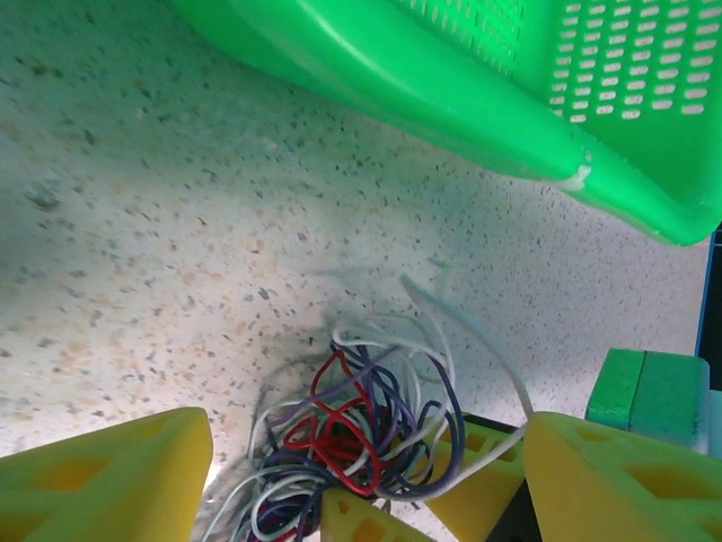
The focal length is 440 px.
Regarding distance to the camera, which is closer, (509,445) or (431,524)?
(509,445)

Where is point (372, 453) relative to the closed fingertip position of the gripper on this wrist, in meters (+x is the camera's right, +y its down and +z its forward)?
(0.003, 0.035, 0.072)

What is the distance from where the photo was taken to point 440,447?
7.15 inches

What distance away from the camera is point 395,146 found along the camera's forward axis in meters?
0.193

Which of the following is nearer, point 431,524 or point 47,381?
point 47,381

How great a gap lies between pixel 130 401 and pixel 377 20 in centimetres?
13.0

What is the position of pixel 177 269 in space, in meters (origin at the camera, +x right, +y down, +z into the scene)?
(-0.059, 0.000, 0.141)

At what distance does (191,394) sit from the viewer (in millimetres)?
148

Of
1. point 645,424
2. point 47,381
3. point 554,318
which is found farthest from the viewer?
point 554,318

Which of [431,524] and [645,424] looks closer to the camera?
[645,424]

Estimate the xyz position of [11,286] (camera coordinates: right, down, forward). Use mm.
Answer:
(-92, 4, 115)

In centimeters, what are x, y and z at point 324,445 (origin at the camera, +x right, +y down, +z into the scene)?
(-1.4, 6.7, 16.9)

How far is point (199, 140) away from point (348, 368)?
0.348 feet

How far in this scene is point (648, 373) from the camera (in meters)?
0.116

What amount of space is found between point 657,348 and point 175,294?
47.1 cm

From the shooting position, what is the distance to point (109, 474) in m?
0.065

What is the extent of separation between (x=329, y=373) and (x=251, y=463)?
45 millimetres

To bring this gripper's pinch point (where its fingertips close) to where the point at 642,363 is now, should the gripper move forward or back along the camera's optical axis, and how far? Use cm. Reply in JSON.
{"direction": "forward", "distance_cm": 2.7}

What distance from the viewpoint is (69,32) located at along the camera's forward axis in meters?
0.117

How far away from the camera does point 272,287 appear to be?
16.3cm

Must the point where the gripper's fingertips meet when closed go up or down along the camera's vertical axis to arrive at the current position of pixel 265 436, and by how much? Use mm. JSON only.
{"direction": "down", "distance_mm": 29}

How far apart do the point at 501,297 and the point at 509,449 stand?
0.106 metres

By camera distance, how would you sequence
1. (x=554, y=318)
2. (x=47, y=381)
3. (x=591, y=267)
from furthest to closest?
1. (x=591, y=267)
2. (x=554, y=318)
3. (x=47, y=381)

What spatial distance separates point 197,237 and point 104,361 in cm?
4.7

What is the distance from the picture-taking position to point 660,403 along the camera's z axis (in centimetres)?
10.6

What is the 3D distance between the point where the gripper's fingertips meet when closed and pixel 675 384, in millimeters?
80

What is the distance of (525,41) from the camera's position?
236mm
